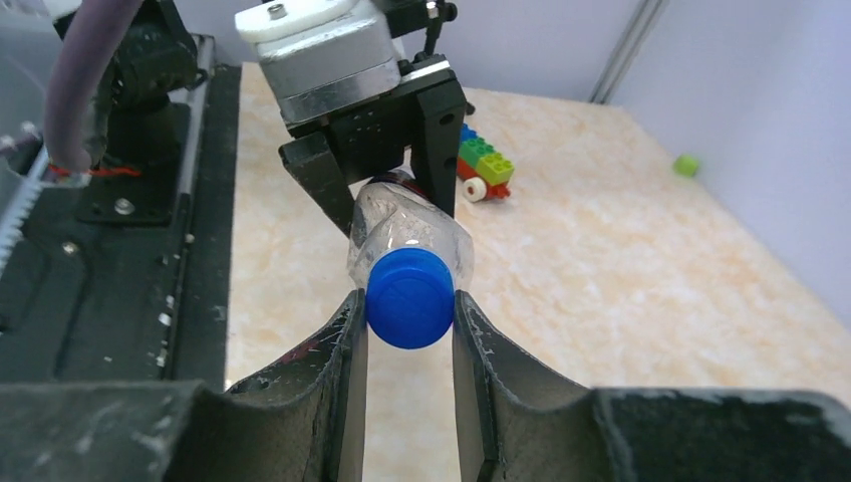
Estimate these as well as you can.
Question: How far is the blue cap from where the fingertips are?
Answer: Around 1.3 centimeters.

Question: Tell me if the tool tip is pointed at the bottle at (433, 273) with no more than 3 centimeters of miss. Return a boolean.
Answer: True

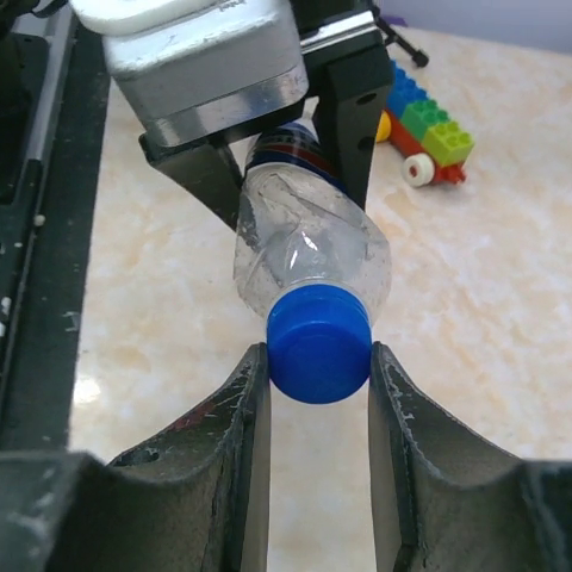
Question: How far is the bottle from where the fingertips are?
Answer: Around 3.3 centimeters.

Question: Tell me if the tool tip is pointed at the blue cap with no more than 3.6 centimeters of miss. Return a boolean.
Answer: True

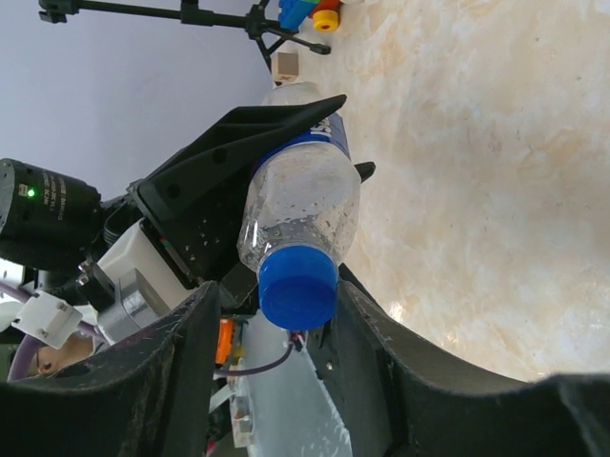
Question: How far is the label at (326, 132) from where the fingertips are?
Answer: Around 11.1 centimeters.

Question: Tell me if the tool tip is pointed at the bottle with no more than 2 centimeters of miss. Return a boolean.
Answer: True

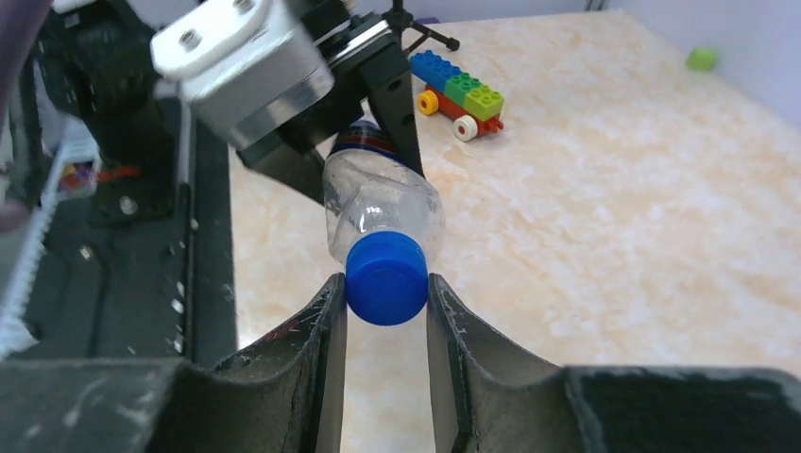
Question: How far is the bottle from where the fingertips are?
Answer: Around 3.3 centimeters.

